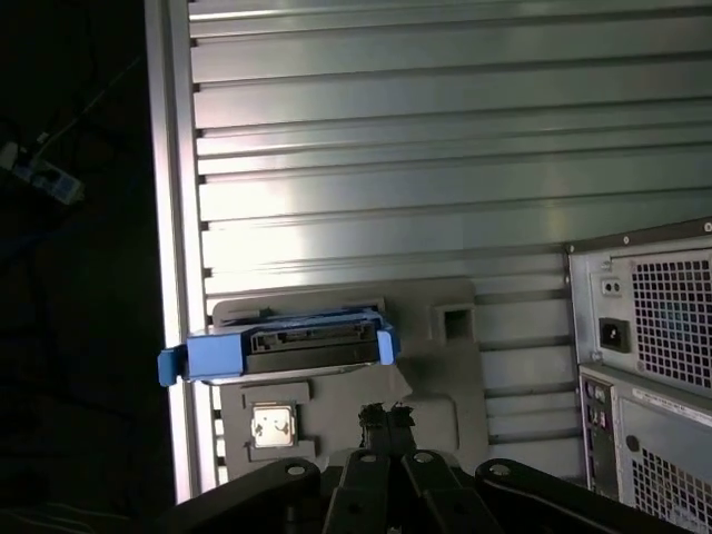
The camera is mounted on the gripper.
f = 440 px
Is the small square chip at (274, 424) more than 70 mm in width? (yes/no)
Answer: no
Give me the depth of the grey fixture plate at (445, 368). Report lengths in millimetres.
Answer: 365 mm, roughly.
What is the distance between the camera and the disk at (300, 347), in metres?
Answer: 0.216 m.
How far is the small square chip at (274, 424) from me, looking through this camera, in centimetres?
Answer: About 34.7 cm from the camera.
